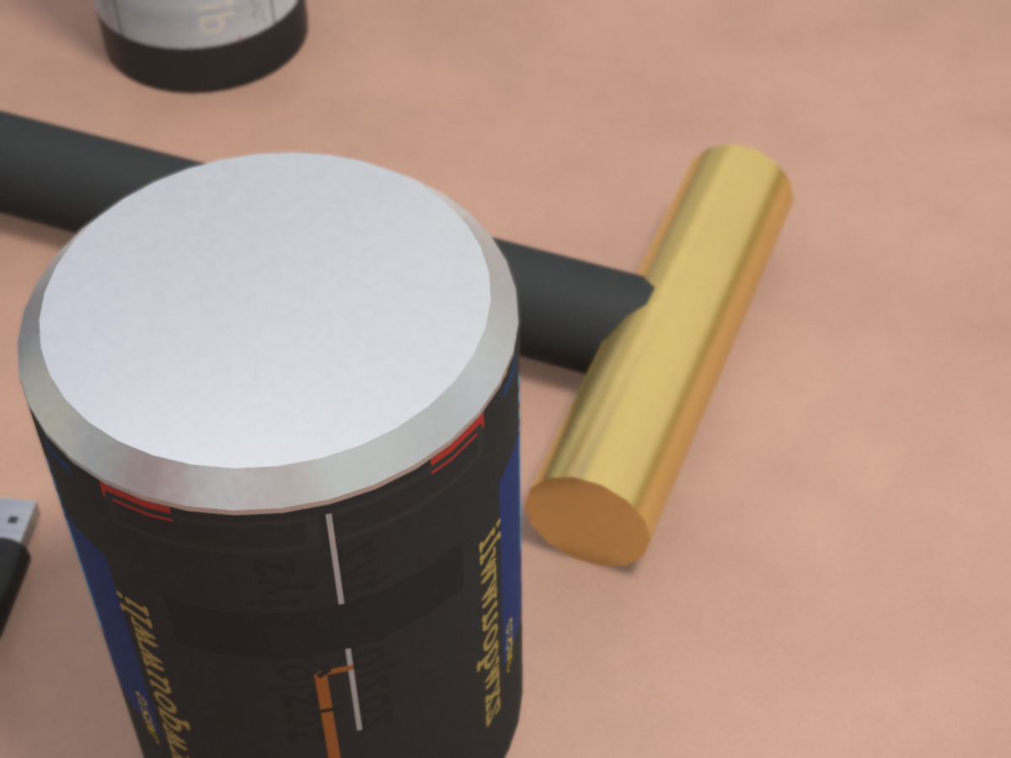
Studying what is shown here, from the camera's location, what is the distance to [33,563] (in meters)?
0.353

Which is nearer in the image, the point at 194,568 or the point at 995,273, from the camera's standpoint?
the point at 194,568

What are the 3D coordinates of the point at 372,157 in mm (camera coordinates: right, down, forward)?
(-35, -58, 442)

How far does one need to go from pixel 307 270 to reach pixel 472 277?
0.081 feet

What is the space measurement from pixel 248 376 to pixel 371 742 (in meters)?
0.071

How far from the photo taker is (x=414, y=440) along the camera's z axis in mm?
232

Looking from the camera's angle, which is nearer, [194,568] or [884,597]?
[194,568]

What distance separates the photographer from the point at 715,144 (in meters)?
0.443

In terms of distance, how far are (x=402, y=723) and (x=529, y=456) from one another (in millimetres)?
107

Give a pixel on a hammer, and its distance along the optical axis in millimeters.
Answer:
(565, 315), 370 millimeters

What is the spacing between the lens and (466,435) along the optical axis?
0.237 metres

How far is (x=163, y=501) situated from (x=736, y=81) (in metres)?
0.276

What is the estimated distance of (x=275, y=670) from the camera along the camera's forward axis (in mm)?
254

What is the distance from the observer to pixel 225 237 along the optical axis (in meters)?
0.257

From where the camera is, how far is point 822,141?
0.444 m

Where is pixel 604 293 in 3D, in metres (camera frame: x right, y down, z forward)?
(0.022, -0.019, 0.369)

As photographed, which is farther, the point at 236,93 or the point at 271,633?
the point at 236,93

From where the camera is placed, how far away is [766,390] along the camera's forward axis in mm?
383
